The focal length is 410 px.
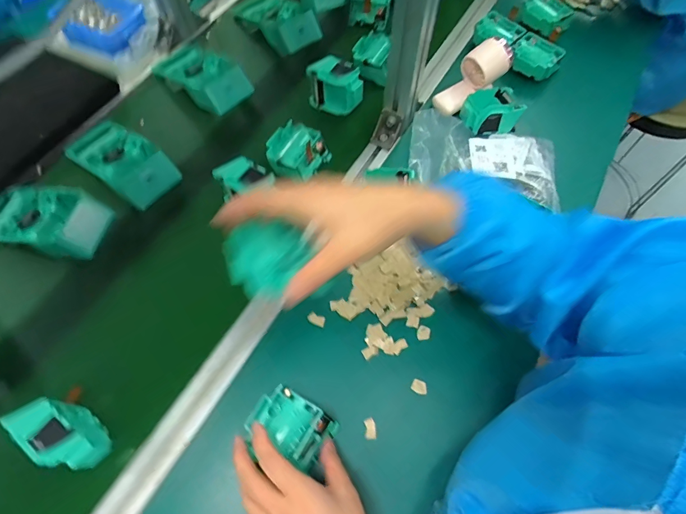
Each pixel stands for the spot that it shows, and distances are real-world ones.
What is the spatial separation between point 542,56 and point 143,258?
67.6 centimetres

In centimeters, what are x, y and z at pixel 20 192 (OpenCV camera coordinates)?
(-45.9, -9.2, 58.1)

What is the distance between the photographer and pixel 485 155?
22.55 inches

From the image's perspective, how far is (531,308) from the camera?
0.38 meters

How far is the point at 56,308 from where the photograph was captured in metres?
0.52

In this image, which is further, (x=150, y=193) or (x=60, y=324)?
(x=150, y=193)

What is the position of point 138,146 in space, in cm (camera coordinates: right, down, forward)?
(-30.4, -16.4, 60.5)

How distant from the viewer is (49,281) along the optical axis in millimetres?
535

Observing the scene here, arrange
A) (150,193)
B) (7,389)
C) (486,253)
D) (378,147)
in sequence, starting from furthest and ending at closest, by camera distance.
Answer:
(378,147) > (150,193) > (7,389) > (486,253)

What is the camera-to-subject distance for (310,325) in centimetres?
50.7

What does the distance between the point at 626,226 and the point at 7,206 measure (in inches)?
29.35

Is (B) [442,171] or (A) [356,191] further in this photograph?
(B) [442,171]

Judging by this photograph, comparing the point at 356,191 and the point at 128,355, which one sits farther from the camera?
the point at 128,355

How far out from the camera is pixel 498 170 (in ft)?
1.86

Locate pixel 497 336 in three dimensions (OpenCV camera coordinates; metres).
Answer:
(0.189, 0.098, 0.499)

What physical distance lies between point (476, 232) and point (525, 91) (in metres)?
0.45

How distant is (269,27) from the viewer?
697mm

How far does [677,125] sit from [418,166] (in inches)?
35.86

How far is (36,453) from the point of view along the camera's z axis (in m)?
0.38

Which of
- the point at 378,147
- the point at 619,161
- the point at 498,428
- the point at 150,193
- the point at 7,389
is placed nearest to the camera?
the point at 498,428

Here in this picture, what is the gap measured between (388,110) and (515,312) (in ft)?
1.17

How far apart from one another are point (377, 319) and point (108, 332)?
1.143 ft

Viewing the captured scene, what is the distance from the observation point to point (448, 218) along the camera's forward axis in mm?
338
